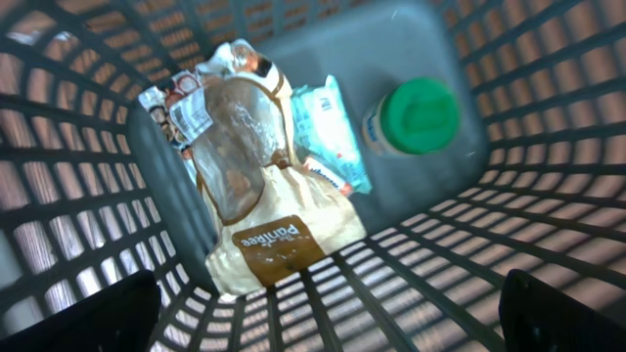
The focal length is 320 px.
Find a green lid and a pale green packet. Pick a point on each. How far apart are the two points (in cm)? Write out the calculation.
Green lid: pixel (421, 112), depth ≈ 27.4 cm
Pale green packet: pixel (323, 131), depth ≈ 32.3 cm
Offset in the image plane ≈ 8.4 cm
Depth offset = 32.3 - 27.4 = 4.9 cm
Total distance = sqrt(offset in the image plane^2 + depth offset^2) = sqrt(8.4^2 + 4.9^2) = 9.7 cm
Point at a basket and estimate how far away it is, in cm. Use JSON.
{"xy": [105, 218], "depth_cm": 22.8}
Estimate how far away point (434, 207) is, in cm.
34.3
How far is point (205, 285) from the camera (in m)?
0.32
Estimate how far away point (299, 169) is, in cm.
28.3
